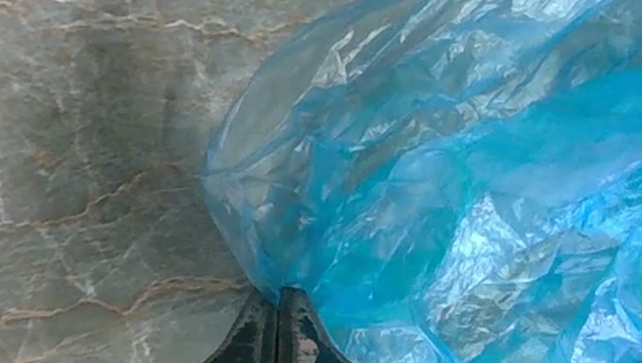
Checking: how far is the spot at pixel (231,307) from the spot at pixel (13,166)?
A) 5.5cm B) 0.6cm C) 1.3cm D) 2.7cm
A)
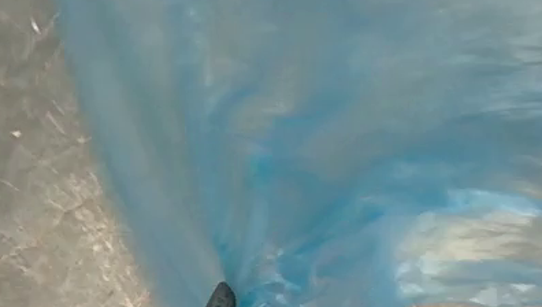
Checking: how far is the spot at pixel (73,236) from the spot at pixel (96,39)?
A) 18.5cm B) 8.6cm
B)
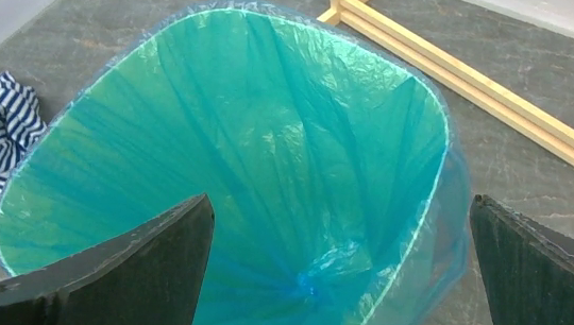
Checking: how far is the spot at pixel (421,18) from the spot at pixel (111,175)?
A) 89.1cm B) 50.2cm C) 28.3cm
B)
